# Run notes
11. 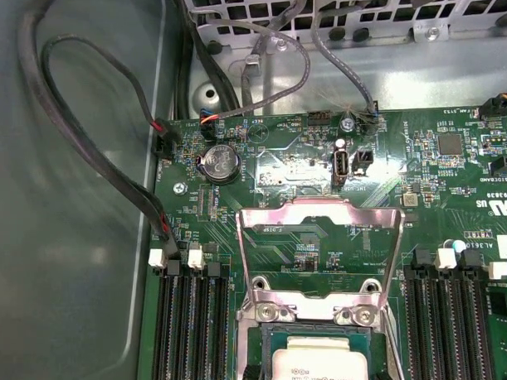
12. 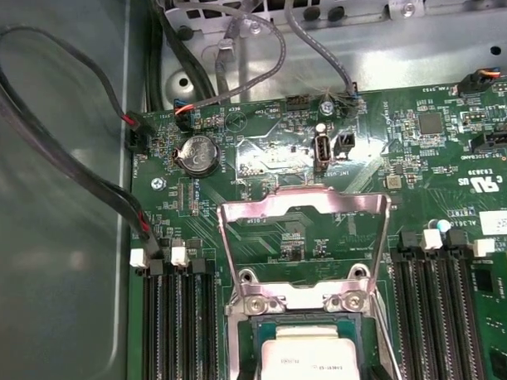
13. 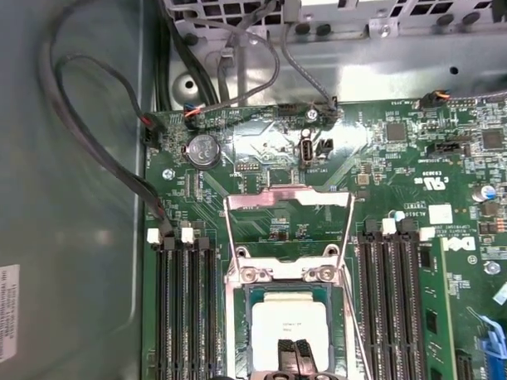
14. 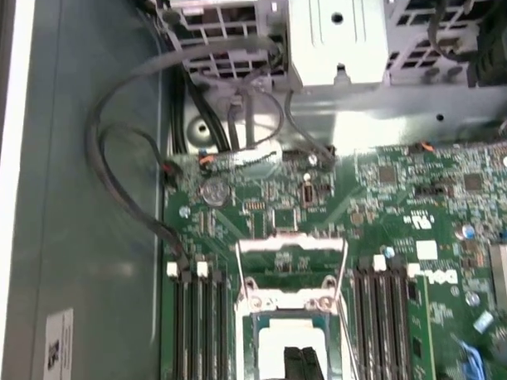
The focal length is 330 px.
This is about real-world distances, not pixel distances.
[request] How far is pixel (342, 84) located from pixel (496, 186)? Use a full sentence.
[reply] Going straight from pixel (342, 84) to pixel (496, 186) covers 5.9 in.
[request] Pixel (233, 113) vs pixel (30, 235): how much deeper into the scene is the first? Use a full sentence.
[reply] The distance from the camera to pixel (233, 113) minus the distance to pixel (30, 235) comes out to 6.2 in.
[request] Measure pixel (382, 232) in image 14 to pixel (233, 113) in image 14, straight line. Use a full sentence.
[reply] The distance of pixel (382, 232) in image 14 from pixel (233, 113) in image 14 is about 5.8 in.
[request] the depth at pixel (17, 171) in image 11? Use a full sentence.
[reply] Along the camera's viewing axis, pixel (17, 171) in image 11 is 3.9 in out.
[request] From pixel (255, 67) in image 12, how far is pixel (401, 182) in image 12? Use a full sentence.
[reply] The straight-line distance between pixel (255, 67) in image 12 and pixel (401, 182) in image 12 is 4.3 in.
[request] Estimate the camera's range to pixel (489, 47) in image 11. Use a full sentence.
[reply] Along the camera's viewing axis, pixel (489, 47) in image 11 is 7.8 in out.
